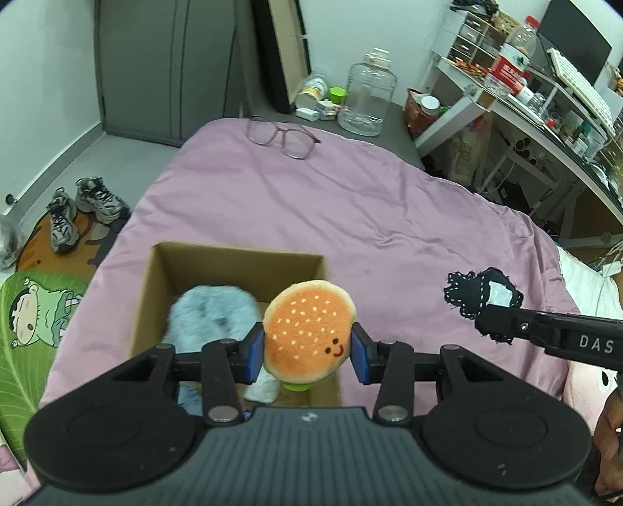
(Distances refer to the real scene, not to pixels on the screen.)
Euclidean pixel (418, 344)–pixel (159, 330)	29 cm
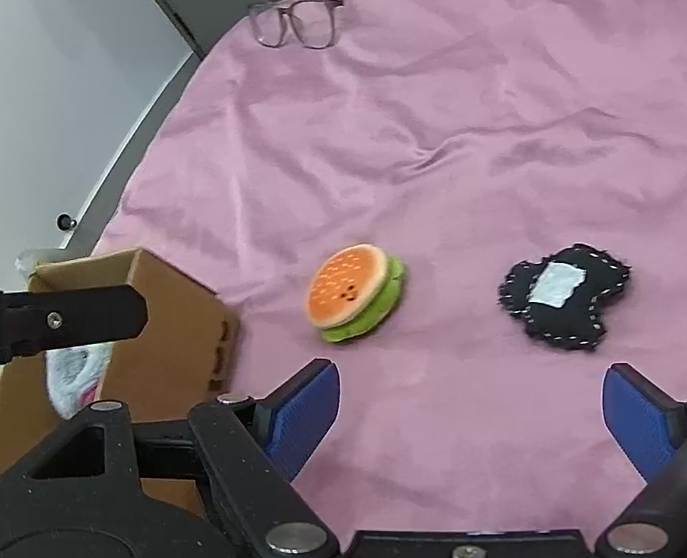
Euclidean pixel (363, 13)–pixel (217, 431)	50 cm
